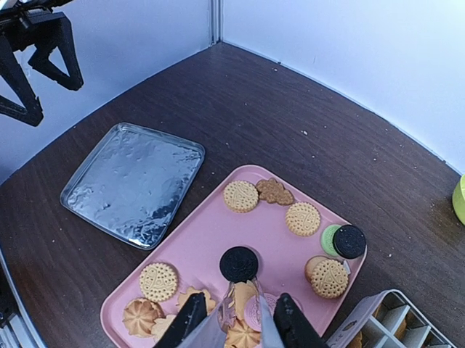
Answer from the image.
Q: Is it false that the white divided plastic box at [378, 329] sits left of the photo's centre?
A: Yes.
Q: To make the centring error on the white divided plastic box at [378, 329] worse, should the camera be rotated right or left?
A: Left.
